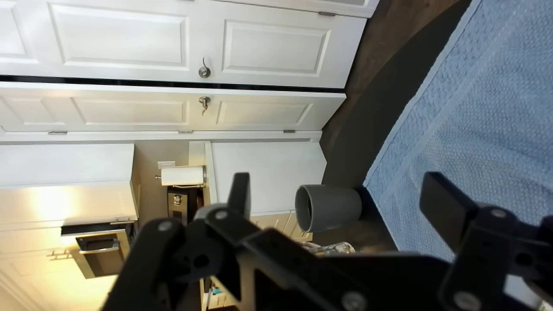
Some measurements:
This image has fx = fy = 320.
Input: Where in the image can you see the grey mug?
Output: (335, 207)
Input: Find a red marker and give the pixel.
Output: I'd need a view that shows the red marker, and this one doesn't.
